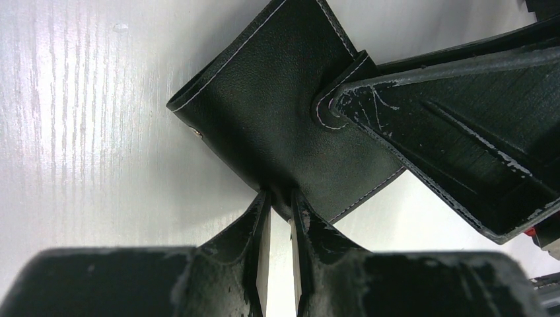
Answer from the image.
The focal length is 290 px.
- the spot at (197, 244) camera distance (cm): 14.6
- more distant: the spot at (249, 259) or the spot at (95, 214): spot at (95, 214)
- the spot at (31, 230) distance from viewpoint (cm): 11.5
